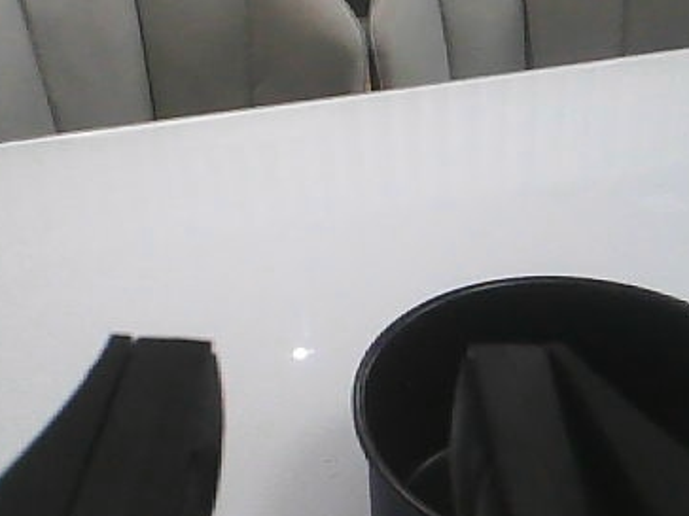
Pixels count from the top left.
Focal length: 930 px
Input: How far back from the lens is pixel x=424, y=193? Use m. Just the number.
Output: 0.709
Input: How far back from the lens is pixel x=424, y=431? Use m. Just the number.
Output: 0.437
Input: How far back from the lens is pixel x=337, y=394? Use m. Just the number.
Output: 0.503
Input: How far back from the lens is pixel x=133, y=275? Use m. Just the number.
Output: 0.628
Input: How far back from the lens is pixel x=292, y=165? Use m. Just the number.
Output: 0.768
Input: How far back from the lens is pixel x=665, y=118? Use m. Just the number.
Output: 0.814
